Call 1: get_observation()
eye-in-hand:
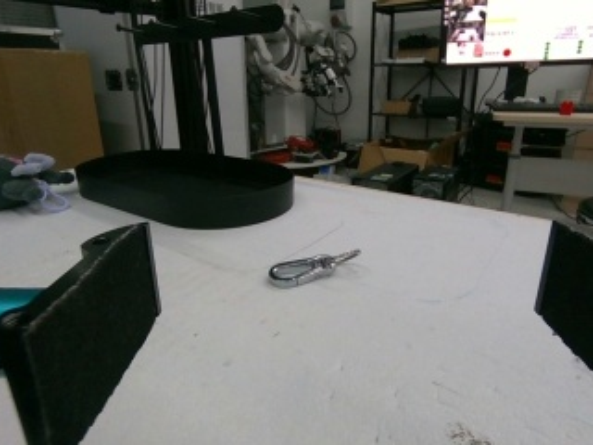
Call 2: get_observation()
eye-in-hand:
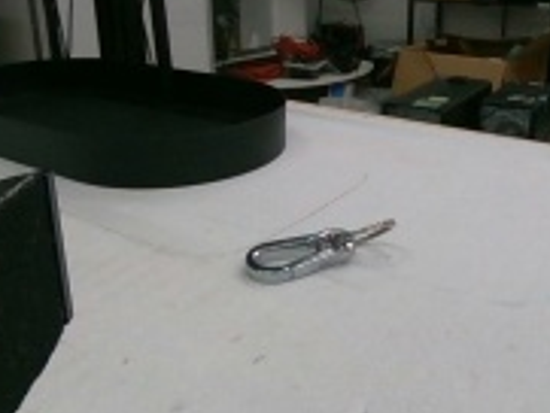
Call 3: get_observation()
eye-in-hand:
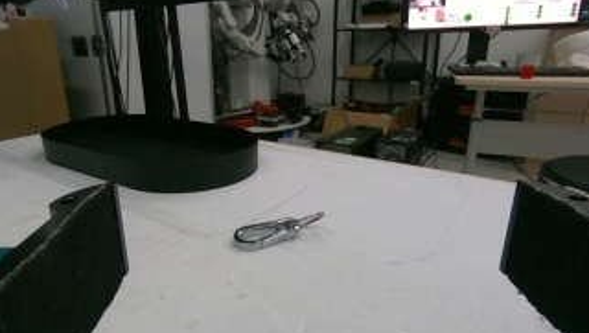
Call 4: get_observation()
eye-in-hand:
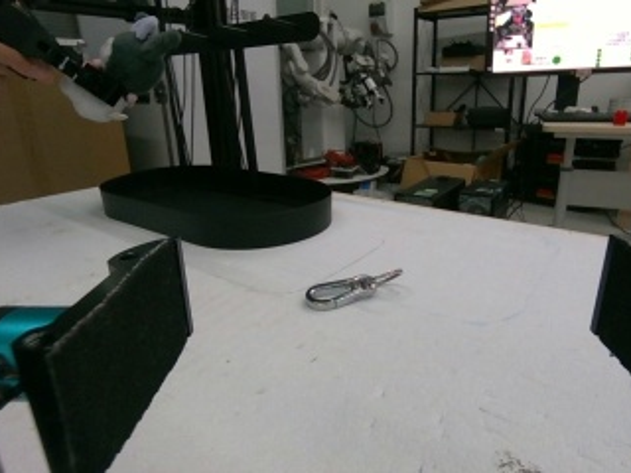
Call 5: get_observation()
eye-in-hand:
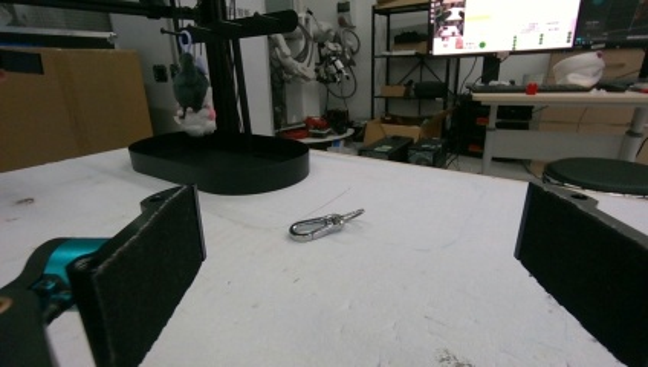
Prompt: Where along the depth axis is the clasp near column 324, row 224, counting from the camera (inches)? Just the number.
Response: 11.3

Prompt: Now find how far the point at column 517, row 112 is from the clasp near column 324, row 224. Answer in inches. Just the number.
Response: 100.3

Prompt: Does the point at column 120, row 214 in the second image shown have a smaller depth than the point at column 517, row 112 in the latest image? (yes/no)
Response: Yes

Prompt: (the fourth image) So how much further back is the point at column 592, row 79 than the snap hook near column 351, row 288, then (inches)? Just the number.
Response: 83.9

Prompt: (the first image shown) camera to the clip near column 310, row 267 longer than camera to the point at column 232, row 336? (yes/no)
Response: Yes

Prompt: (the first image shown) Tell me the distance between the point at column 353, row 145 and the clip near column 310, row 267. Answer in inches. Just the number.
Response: 123.9

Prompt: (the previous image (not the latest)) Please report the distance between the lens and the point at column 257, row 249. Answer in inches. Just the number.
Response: 14.8

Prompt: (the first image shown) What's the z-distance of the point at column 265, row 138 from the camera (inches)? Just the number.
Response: 129.3

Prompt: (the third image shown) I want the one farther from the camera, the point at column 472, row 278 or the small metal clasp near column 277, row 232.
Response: small metal clasp near column 277, row 232

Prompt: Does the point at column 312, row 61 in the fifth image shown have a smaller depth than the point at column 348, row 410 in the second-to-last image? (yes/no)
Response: No

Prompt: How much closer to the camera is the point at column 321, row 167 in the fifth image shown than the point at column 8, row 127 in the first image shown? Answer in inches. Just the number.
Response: 49.5

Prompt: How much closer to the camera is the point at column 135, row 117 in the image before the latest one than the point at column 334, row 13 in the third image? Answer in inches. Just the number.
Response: 27.8

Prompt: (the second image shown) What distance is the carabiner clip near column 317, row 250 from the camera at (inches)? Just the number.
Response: 11.2

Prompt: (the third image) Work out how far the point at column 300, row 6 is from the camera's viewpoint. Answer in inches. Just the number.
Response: 134.1

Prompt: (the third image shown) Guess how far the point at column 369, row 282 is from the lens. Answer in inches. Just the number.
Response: 9.2

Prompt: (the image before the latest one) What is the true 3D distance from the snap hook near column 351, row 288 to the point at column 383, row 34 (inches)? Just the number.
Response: 133.8

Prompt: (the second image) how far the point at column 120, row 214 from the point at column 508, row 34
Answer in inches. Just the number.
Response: 120.1

